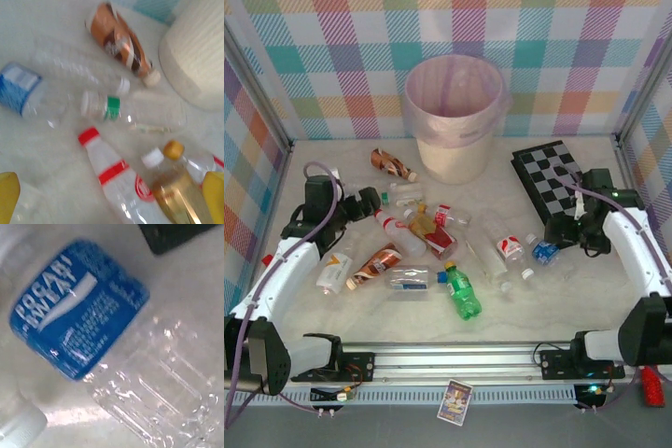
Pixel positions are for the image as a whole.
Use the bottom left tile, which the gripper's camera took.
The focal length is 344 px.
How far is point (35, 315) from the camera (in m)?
0.158
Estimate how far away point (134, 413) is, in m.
0.232
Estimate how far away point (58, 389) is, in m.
0.234
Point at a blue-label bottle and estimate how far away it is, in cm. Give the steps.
Position in the image: (111, 342)
Endpoints: (63, 373), (142, 284)
Span in pixels = sqrt((142 - 63)^2 + (373 - 284)^2) = 119 px
Actual span ≈ 5.9 cm
Depth = focal length * actual span / span in pixels = 344 * 5.9 / 119 = 17.1 cm
